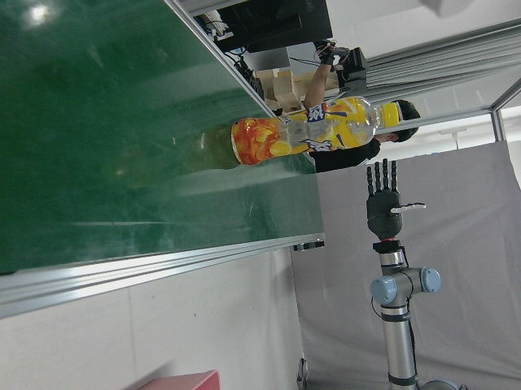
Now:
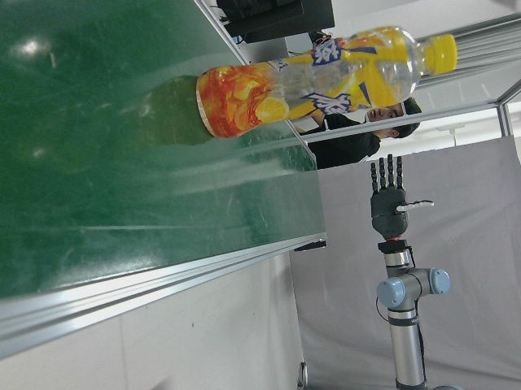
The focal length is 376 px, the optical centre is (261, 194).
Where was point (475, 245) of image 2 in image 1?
[469, 246]
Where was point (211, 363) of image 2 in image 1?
[212, 351]
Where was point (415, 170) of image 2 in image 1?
[412, 173]
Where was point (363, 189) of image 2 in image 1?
[360, 192]
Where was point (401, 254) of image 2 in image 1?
[395, 254]
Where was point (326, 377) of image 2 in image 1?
[324, 372]
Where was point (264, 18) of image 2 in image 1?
[265, 31]
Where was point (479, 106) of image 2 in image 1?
[474, 112]
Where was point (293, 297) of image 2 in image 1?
[294, 295]
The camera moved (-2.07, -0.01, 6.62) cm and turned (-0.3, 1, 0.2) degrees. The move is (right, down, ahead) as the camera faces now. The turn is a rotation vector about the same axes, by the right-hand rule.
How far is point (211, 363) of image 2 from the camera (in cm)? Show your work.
Same point in image 1: (212, 351)
Lens distortion: small
Corrected for the turn = (212, 351) rotated by (0.3, -1, -0.2) degrees = (206, 349)
Disparity in y = 349 − 363 = -14 px
Pixels from centre = 349 − 194 = 155 px
Depth = (focal length × move down − pixels from centre × move ahead) ÷ disparity = (376 × (-0.01) − 155 × 6.62) ÷ (-14) = (-3.76 − 1026.1) ÷ (-14) = -1029.86 ÷ (-14) = 73.6 cm
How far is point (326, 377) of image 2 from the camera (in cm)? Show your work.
Same point in image 1: (324, 372)
Lens distortion: small
Corrected for the turn = (324, 372) rotated by (0.3, -1, -0.2) degrees = (318, 369)
Disparity in x = 318 − 326 = -8 px, too small to triangulate
Estimated depth ≈ 151.2 cm
